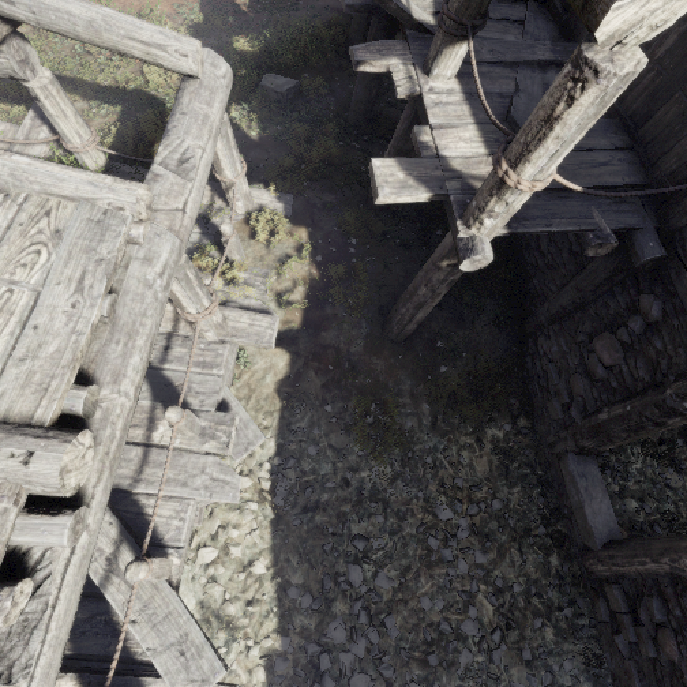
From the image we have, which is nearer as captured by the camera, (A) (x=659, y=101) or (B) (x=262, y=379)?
(A) (x=659, y=101)

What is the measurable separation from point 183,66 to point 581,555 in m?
7.87

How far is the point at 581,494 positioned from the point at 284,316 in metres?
4.79

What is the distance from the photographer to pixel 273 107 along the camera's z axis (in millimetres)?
8597

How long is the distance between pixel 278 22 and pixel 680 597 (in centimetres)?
1253

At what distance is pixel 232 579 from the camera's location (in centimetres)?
601

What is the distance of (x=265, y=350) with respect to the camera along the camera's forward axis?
6.73 metres

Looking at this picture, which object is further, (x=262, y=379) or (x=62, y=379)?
(x=262, y=379)

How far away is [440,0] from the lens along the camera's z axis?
19.4 feet

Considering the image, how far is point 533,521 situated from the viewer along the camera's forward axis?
6.91m

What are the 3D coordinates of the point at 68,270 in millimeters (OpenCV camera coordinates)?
(-2137, -572, 3281)

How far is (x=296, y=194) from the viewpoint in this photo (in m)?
7.54

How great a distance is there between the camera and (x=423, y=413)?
706cm

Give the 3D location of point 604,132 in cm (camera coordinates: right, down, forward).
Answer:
(303, -247, 509)

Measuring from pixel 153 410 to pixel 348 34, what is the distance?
32.0 ft

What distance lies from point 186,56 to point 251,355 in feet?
13.0

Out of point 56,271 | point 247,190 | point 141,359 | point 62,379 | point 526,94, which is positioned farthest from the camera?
point 247,190

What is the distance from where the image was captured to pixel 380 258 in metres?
7.12

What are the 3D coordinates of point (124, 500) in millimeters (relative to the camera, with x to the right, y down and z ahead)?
(-2539, 1807, 5042)

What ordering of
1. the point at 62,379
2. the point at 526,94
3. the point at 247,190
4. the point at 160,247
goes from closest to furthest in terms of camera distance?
the point at 62,379 < the point at 160,247 < the point at 526,94 < the point at 247,190

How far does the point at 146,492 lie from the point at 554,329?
5.86 meters

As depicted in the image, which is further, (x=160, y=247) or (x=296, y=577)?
(x=296, y=577)

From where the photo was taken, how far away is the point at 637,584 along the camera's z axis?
527cm
